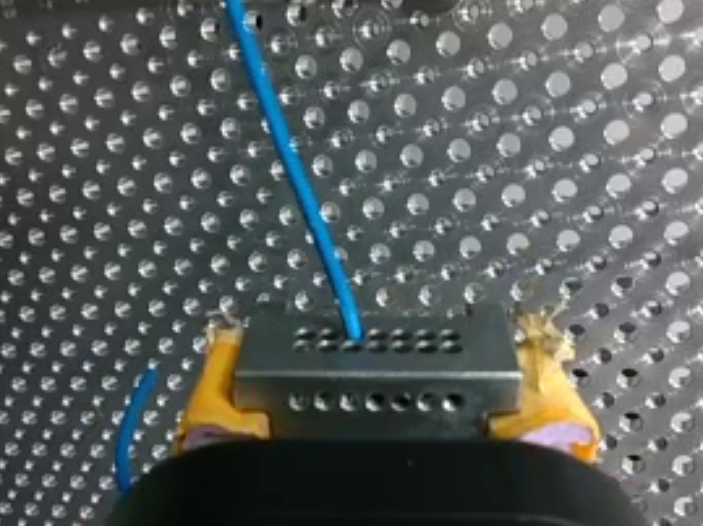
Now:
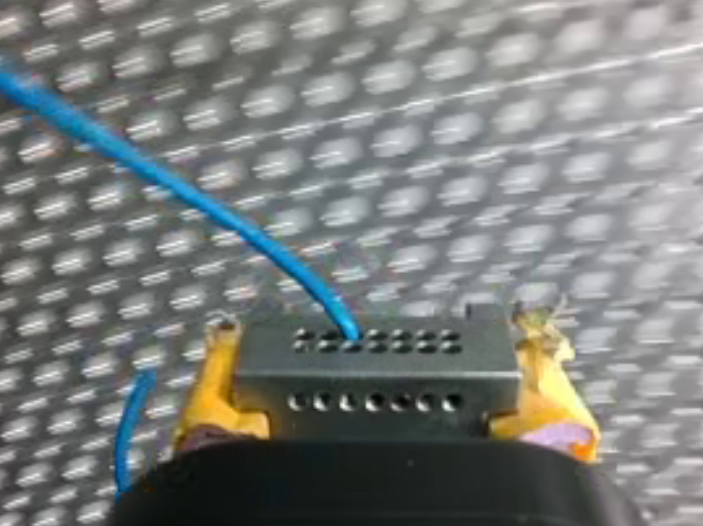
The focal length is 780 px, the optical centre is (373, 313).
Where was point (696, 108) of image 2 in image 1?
out of view
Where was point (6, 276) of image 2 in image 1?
hidden
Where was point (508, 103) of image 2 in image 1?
out of view
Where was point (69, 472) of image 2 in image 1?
out of view
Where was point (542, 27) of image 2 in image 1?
out of view
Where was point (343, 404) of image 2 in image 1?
moved
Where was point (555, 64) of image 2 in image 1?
out of view
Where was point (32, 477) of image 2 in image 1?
out of view
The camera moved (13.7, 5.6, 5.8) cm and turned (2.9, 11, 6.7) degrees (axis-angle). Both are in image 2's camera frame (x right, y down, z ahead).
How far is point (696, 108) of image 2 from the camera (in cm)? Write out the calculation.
Same point in image 1: out of view, so can't triangulate
Estimated depth ≈ 24.7 cm
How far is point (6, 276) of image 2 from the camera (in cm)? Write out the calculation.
Same point in image 1: hidden, so can't triangulate
Estimated depth ≈ 28.7 cm
